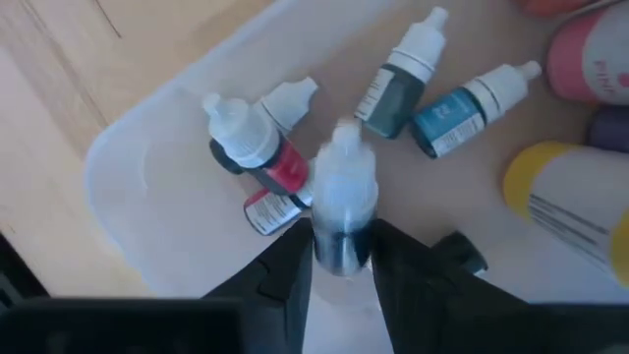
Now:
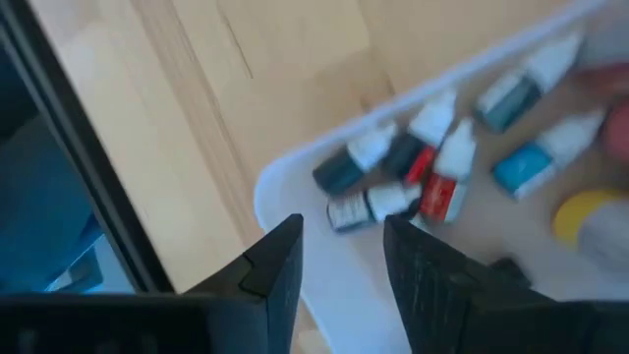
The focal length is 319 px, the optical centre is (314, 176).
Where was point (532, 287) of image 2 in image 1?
[484, 266]
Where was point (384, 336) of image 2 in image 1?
[327, 343]
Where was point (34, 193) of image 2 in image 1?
out of view
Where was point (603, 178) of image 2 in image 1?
[551, 129]
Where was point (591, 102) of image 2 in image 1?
[531, 38]
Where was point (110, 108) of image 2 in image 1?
out of view
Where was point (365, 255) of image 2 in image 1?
hidden
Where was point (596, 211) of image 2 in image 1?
[546, 168]
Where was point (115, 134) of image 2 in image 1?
out of view
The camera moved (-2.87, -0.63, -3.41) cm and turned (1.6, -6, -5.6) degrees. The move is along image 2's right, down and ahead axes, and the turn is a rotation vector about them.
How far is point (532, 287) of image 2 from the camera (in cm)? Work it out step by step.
In image 1: (484, 266)
Lens distortion: small
Without the rotation = (484, 266) rotated by (-1.6, 6, 5.6) degrees = (520, 301)
Shift in y = 301 - 287 = 14 px
Pixels from centre = 301 - 176 = 125 px
Depth = (focal length · move down - pixels from centre · move ahead) / shift = (319 · (-0.63) - 125 · (-3.41)) / 14 = (-200.97 - (-426.25)) / 14 = 225.28 / 14 = 16.1 cm
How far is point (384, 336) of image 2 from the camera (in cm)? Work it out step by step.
In image 1: (327, 343)
Lens distortion: small
Without the rotation = (327, 343) rotated by (-1.6, 6, 5.6) degrees = (344, 358)
Shift in x = 344 - 384 = -40 px
Pixels from centre = 344 - 314 = 30 px
Depth = (focal length · move right - pixels from centre · move ahead) / shift = (319 · (-2.87) - 30 · (-3.41)) / (-40) = (-915.53 - (-102.3)) / (-40) = -813.23 / (-40) = 20.3 cm
